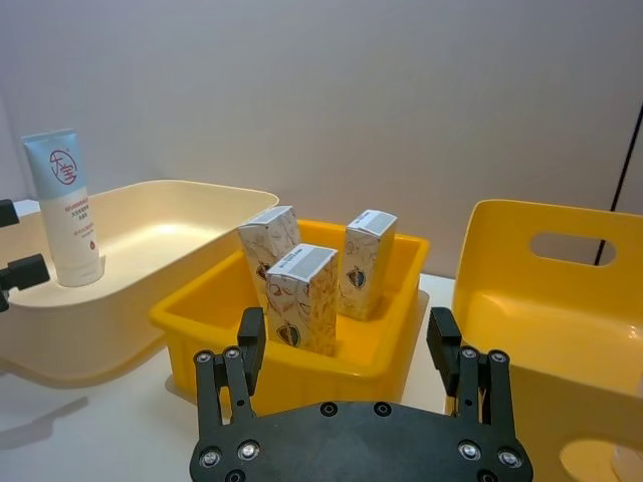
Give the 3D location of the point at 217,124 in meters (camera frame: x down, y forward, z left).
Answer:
(-0.170, 0.571, 0.153)

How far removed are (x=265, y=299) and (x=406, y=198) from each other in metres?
0.22

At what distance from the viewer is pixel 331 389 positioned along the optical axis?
0.24 meters

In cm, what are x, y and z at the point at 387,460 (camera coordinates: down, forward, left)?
(6.0, 10.7, -1.7)

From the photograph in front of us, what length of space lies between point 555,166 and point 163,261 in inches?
19.45

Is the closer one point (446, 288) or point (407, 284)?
point (407, 284)

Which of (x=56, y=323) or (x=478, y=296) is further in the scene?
(x=478, y=296)

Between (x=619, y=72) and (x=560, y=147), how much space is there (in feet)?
0.26

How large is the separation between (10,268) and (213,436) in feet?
0.68

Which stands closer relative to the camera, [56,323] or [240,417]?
[240,417]

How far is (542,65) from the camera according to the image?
39.6cm

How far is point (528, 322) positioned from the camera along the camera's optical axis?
42.1 cm

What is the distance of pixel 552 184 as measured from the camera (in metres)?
0.43

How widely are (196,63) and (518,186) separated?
1.483 ft

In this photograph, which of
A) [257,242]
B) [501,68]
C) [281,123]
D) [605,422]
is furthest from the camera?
[281,123]

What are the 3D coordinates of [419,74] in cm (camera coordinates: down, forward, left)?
(-18.8, 44.3, -10.9)

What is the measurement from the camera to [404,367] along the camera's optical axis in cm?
34.6

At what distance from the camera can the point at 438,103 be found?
446 millimetres

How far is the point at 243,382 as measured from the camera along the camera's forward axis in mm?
138

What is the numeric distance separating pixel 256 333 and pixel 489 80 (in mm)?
394

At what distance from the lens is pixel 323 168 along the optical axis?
20.88 inches

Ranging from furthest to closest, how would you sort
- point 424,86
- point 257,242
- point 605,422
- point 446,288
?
point 446,288 → point 424,86 → point 257,242 → point 605,422

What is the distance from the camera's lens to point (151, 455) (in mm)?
263
